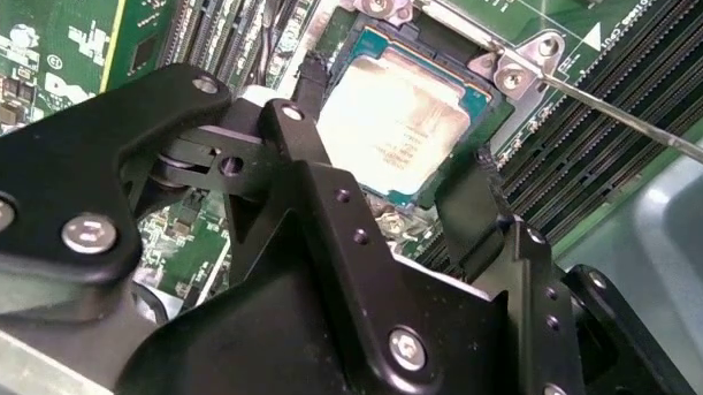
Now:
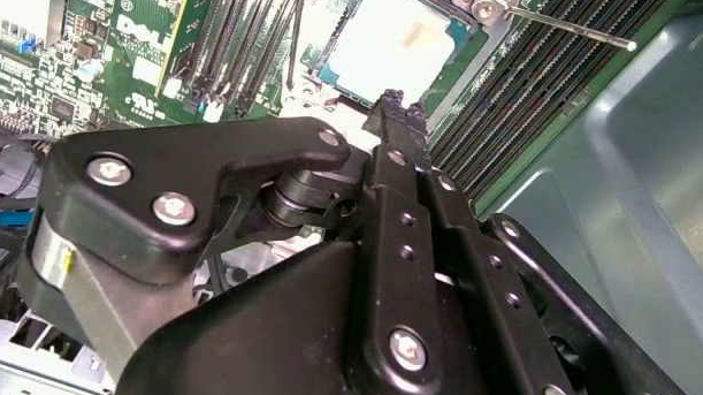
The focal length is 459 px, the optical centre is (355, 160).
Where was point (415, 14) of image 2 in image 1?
[419, 82]
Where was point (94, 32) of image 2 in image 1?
[18, 94]
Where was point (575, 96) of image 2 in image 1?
[625, 183]
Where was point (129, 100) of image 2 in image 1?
hidden
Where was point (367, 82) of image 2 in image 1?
[357, 162]
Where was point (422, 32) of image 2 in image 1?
[427, 104]
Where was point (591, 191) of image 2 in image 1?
[650, 316]
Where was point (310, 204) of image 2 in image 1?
moved
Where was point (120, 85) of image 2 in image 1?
hidden
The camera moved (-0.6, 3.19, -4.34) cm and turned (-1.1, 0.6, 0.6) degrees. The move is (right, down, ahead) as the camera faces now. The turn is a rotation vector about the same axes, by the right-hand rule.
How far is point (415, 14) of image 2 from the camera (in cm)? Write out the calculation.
In image 1: (419, 82)
Lens distortion: small
Without the rotation = (419, 82) rotated by (1.1, -0.6, -0.6) degrees = (413, 72)
Shift in y = 72 - 14 = 58 px
Pixels from centre = 72 - 160 = -88 px
Depth = (focal length * move down - pixels from centre * move ahead) / shift = (459 * 3.19 - (-88) * (-4.34)) / 58 = (1464.21 - 381.92) / 58 = 1082.29 / 58 = 18.7 cm
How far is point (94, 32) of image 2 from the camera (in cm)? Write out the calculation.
In image 1: (18, 94)
Lens distortion: small
Without the rotation = (18, 94) rotated by (1.1, -0.6, -0.6) degrees = (9, 88)
Shift in x = 9 - 94 = -85 px
Pixels from centre = 9 - 355 = -346 px
Depth = (focal length * move right - pixels from centre * move ahead) / shift = (459 * (-0.6) - (-346) * (-4.34)) / (-85) = (-275.4 - 1501.64) / (-85) = -1777.04 / (-85) = 20.9 cm
